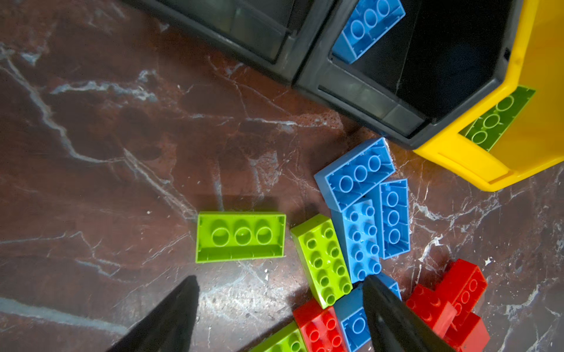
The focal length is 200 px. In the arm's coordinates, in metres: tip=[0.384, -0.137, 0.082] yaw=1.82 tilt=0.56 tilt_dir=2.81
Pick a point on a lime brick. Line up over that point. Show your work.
Lime brick: pixel (241, 236)
Where the gripper would land: (254, 243)
Error right in the picture ≈ -0.011 m
Error up in the picture ≈ 0.007 m
Picture right, in the arm's axes = (cos(yaw), sin(yaw)) = (cos(1.82), sin(1.82)) = (-0.247, 0.969)
Picture up, in the arm's axes = (-sin(yaw), cos(yaw)) = (-0.969, -0.247)
Move = error right * picture right + error up * picture up = -0.011 * (-0.247, 0.969) + 0.007 * (-0.969, -0.247) = (-0.004, -0.012) m
Target = tip + move = (0.384, -0.137) + (-0.004, -0.012) = (0.380, -0.149) m
Length of the move = sqrt((-0.004)^2 + (-0.012)^2) = 0.013 m
Lined up before moving (within 0.02 m)? 0.013 < 0.02, so yes
